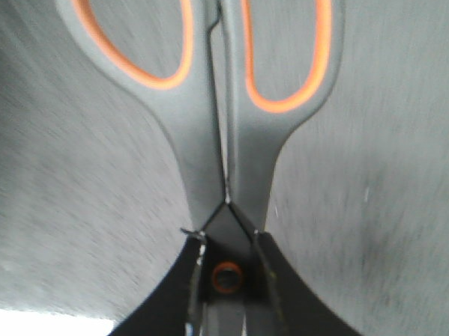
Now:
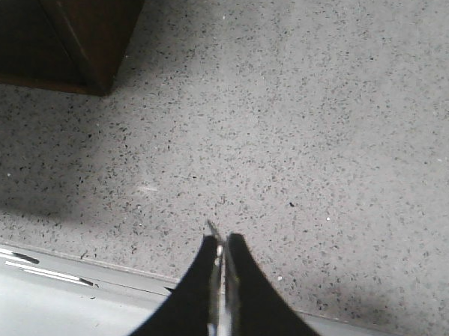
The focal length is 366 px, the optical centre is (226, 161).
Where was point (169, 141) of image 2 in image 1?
out of view
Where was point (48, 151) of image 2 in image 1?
out of view
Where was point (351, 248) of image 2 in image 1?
out of view
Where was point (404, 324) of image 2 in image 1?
out of view
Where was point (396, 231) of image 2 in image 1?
out of view
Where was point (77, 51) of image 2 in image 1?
out of view
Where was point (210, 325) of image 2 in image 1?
on the gripper
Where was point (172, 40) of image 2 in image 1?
out of view
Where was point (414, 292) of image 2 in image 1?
out of view
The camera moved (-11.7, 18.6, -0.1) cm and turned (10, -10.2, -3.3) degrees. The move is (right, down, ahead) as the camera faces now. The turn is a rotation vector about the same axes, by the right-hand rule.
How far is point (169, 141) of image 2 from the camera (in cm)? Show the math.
In image 1: out of view, so can't triangulate
Depth: about 28.4 cm
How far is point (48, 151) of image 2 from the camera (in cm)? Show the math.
In image 1: out of view, so can't triangulate
Depth: about 28.4 cm
